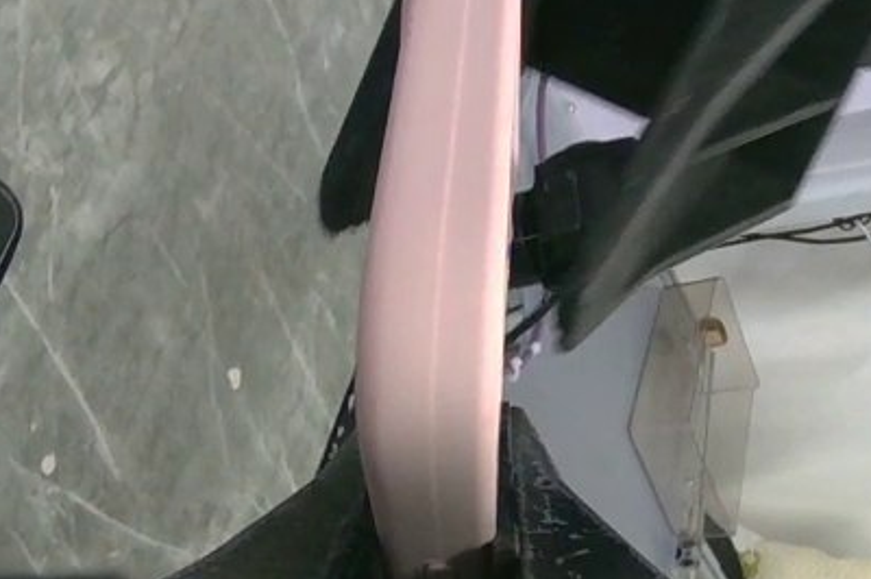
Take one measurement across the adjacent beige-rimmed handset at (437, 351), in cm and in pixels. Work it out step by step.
True size: about 1.2 cm
Edges: (358, 348), (501, 355)
Size in pixels = sqrt((501 - 358)^2 + (355 - 348)^2) = 143 px
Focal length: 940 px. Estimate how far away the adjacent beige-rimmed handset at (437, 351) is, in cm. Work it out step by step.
Depth = focal length * true size / size in pixels = 940 * 1.2 / 143 = 7.9 cm
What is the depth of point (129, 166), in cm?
41.3
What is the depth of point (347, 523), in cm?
9.4
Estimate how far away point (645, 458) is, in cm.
90.3
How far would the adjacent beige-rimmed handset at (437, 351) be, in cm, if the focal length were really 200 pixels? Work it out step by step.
Depth = focal length * true size / size in pixels = 200 * 1.2 / 143 = 1.7 cm
